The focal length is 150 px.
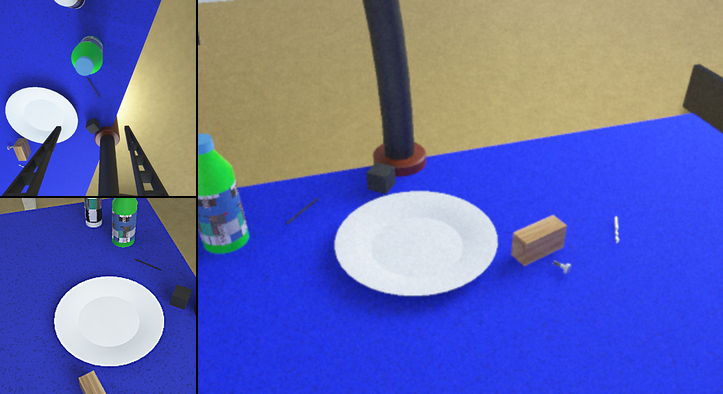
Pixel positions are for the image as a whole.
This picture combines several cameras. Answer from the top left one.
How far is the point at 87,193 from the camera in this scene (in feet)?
7.924

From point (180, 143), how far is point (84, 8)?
2003 mm

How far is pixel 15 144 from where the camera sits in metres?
0.524

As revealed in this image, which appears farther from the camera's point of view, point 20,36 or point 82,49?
point 20,36

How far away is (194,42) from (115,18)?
122.6 cm

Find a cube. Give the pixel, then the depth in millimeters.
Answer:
(92,125), 468 millimeters

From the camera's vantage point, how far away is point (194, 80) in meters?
1.395

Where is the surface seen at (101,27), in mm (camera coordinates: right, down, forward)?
(8, -173, 358)

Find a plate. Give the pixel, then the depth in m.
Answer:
(41, 114), 0.488 m

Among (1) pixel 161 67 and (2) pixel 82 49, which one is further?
(1) pixel 161 67

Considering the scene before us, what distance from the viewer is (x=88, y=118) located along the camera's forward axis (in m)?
0.496

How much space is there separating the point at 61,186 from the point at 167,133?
1.463 meters

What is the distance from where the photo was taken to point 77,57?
25.9 cm

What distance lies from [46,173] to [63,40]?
0.558m

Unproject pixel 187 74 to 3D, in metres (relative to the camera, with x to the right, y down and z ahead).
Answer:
(0.867, -0.232, 1.368)

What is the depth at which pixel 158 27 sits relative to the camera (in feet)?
3.885

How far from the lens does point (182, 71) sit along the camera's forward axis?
1.358 metres

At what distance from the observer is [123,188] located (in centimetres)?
233.8

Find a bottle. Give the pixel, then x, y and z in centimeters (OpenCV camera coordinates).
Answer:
(87, 54), at (-1.8, -7.5, 25.4)

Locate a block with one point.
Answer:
[22, 149]

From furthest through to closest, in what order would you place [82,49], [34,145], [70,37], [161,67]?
1. [161,67]
2. [34,145]
3. [70,37]
4. [82,49]

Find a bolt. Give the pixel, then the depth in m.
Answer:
(9, 147), 0.559 m
